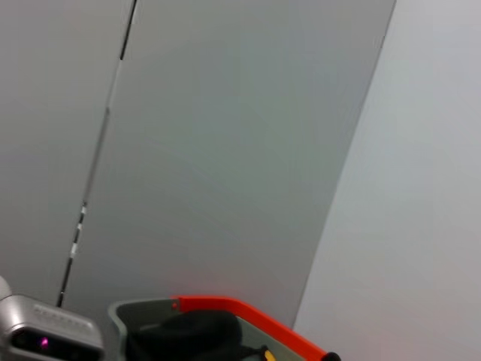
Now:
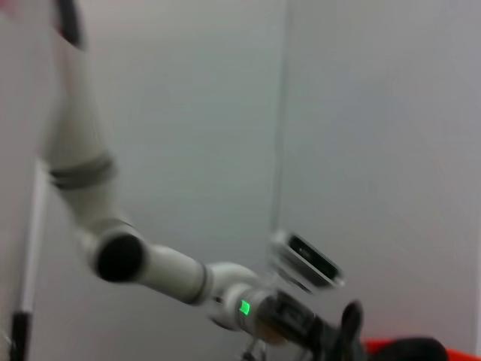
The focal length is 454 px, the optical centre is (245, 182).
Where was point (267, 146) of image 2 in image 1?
[93, 55]
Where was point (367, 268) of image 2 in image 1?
[196, 220]
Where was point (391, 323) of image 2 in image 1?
[213, 279]
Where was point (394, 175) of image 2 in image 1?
[247, 119]
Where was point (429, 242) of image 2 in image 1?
[271, 199]
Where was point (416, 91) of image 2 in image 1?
[293, 22]
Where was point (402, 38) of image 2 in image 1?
out of view
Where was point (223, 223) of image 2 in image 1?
[19, 145]
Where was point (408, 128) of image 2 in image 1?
[274, 67]
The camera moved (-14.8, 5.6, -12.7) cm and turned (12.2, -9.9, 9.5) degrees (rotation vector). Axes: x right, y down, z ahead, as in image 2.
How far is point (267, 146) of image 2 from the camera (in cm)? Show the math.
Match in image 1: (93, 55)
Lens distortion: small
With the camera's turn undone = (93, 55) rotated by (-12.2, 9.9, -9.5) degrees = (170, 176)
Disparity in x = 170 - 267 = -97 px
Pixels from centre = 170 - 245 = -75 px
Depth = (focal length × move right - pixels from centre × move ahead) / disparity = (454 × (-14.8) - (-75) × (-12.7)) / (-97) = (-6719.2 - 952.5) / (-97) = -7671.7 / (-97) = 79.1 cm
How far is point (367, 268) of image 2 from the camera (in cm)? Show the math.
Match in image 1: (196, 220)
Lens distortion: small
With the camera's turn undone = (196, 220) rotated by (-12.2, 9.9, -9.5) degrees = (290, 322)
Disparity in x = 290 - 367 = -77 px
Pixels from centre = 290 - 245 = 45 px
Depth = (focal length × move right - pixels from centre × move ahead) / disparity = (454 × (-14.8) - 45 × (-12.7)) / (-77) = (-6719.2 - (-571.5)) / (-77) = -6147.7 / (-77) = 79.8 cm
